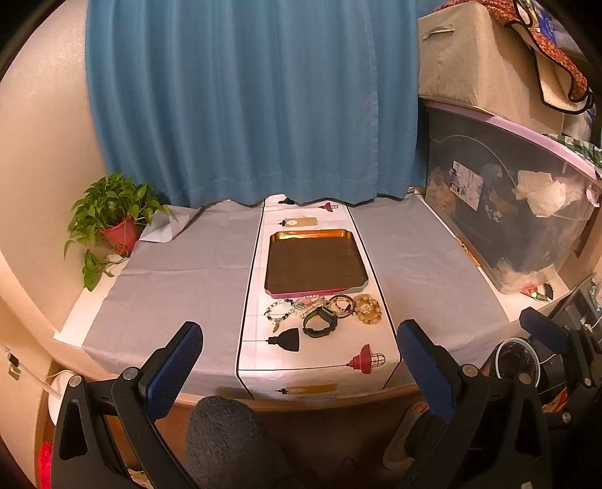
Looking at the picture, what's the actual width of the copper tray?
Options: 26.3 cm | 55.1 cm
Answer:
26.3 cm
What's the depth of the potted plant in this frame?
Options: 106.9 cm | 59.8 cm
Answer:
59.8 cm
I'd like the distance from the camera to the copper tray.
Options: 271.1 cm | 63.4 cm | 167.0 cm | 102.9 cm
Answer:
63.4 cm
